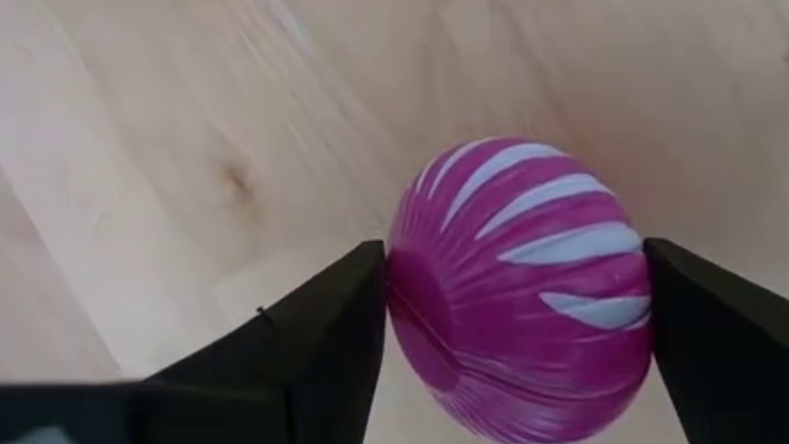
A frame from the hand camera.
Fingertips: closer than 1 cm to the striped magenta ball at column 522, row 293? Answer yes or no.
Answer: no
